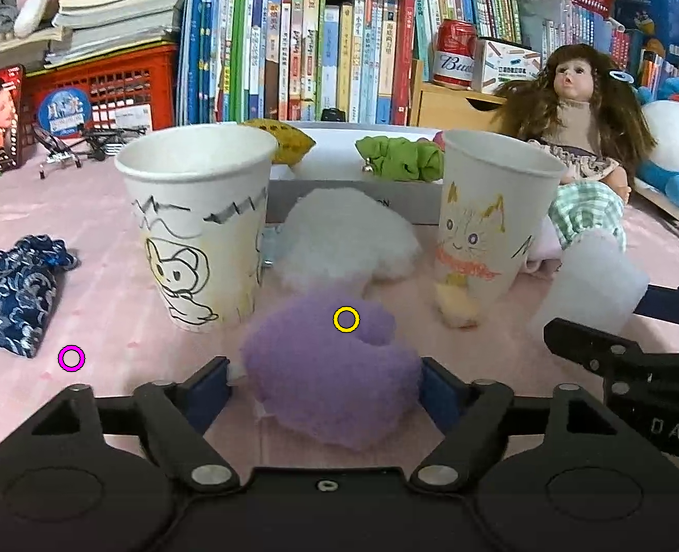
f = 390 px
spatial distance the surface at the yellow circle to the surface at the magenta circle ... 5.5in
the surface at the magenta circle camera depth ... 6.2in
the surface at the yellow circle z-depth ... 6.2in
